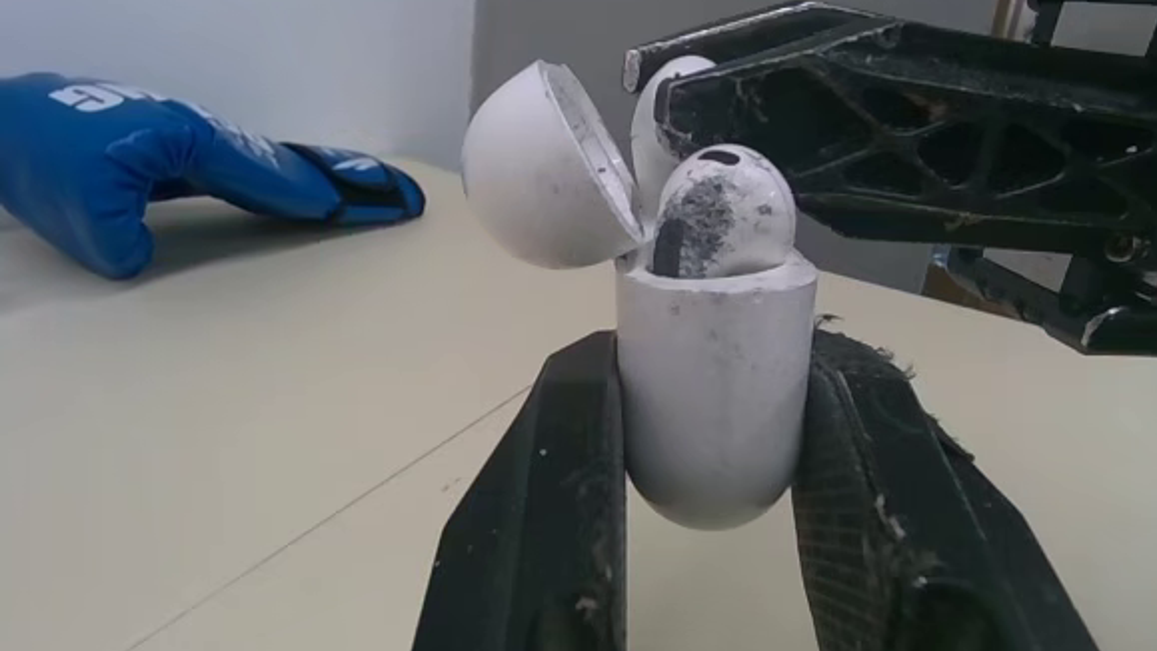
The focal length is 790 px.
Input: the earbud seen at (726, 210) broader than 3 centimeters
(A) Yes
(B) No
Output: B
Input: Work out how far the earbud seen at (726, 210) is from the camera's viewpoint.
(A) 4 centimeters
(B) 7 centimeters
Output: B
